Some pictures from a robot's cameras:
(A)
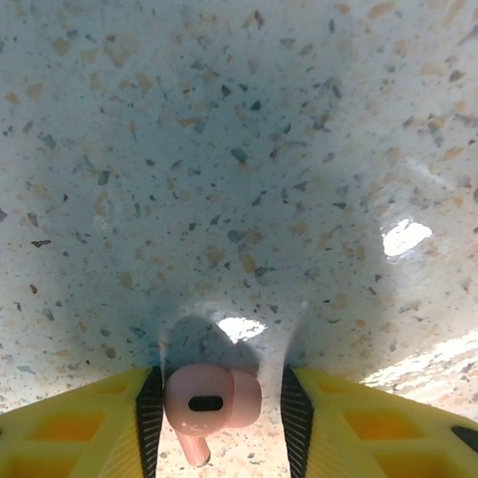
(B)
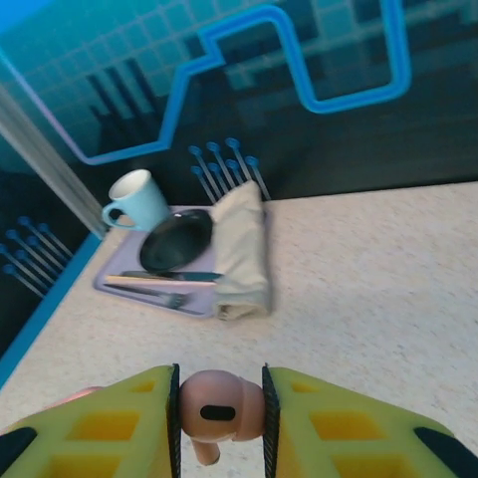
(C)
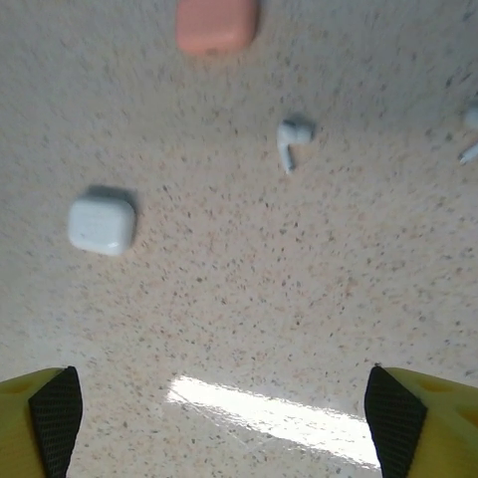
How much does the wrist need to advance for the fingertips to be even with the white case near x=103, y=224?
approximately 20.4 centimetres
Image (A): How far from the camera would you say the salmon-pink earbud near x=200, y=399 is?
approximately 8.6 centimetres
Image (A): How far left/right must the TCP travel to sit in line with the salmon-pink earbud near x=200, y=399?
left by 0.5 centimetres
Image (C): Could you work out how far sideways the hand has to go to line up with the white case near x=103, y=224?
left by 8.9 centimetres
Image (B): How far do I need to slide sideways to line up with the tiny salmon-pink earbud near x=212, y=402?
left by 0.2 centimetres
